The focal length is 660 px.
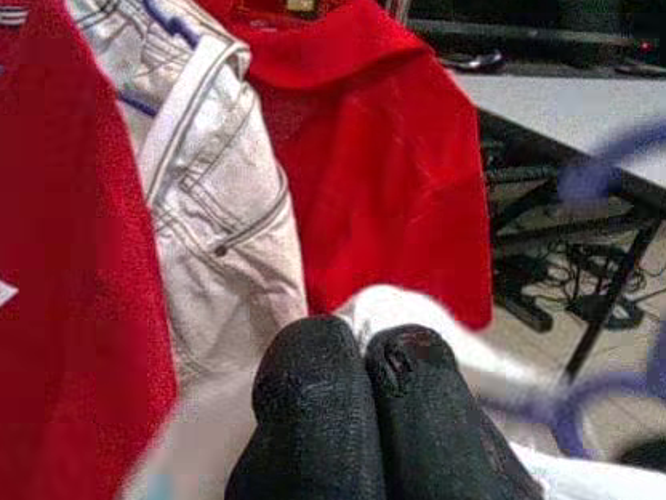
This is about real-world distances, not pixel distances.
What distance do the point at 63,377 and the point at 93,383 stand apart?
0.087 feet

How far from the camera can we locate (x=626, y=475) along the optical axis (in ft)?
0.339

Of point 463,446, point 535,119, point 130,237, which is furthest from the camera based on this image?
point 535,119

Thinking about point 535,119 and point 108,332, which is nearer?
point 108,332

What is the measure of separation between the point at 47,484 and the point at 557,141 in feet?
1.751

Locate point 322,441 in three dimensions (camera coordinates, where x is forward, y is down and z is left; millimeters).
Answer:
(64, 19, 1)

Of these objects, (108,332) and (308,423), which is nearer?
(308,423)

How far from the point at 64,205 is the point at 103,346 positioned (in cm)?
7.7

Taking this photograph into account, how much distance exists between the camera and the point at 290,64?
1.676 feet

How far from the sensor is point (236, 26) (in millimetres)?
517

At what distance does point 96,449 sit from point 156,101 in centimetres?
20.9

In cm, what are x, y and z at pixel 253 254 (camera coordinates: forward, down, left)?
(42.3, 0.3, 5.2)

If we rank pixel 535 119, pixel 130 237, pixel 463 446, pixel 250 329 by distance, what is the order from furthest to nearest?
pixel 535 119 > pixel 250 329 > pixel 130 237 > pixel 463 446

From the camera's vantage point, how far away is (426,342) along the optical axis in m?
0.086

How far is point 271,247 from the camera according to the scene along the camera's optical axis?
1.385ft

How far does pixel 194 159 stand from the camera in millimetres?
397

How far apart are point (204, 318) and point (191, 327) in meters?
0.011

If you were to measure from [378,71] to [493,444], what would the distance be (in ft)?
1.557

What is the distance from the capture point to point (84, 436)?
354 millimetres

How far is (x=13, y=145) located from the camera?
0.364 m

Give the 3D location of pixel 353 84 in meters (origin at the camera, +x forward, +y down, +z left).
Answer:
(0.520, -0.129, -0.015)

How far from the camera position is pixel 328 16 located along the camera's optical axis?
508 millimetres
